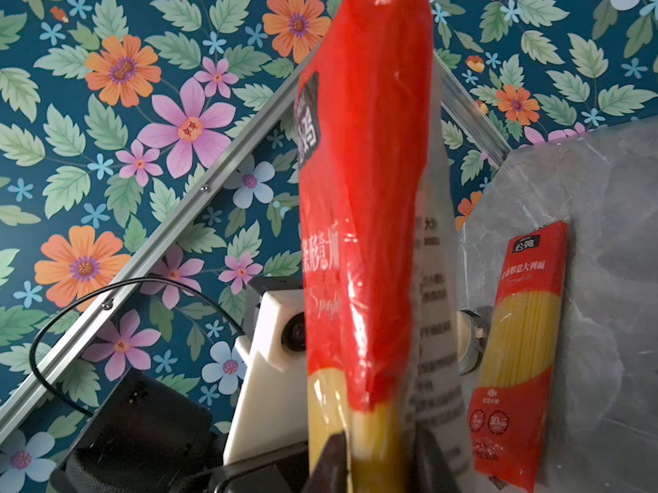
Q1. Point to a loose pack. Answer in JSON.
A1. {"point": [518, 353]}

Q2. Need to know the nearer one: pixel <295, 191> or pixel <403, 231>. Answer in JSON.
A2. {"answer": "pixel <403, 231>"}

Q3. Would you say pixel <605, 355> sits under 20 cm away from the camera? Answer in JSON.
A3. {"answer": false}

